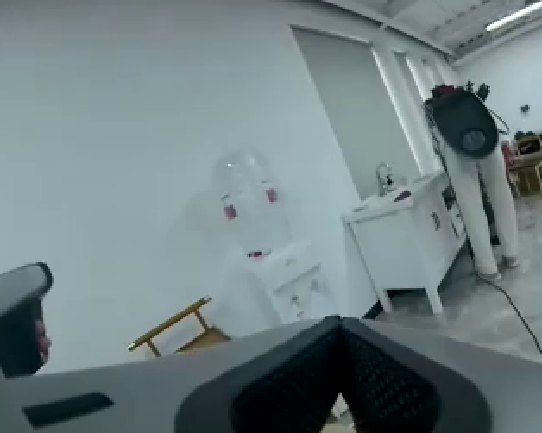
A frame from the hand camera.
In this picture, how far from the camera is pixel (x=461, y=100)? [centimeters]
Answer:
118.2 centimeters
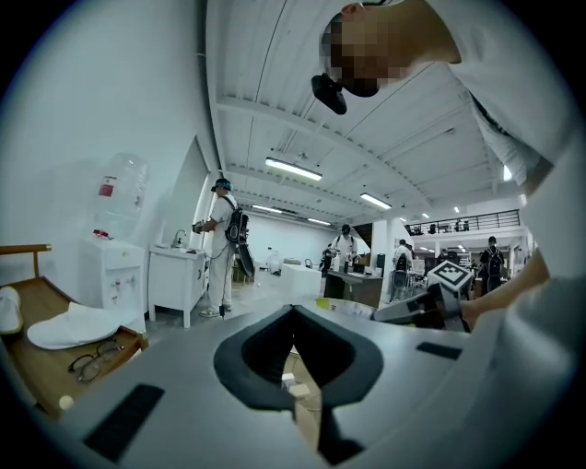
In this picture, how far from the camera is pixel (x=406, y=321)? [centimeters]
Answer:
15.9 centimeters
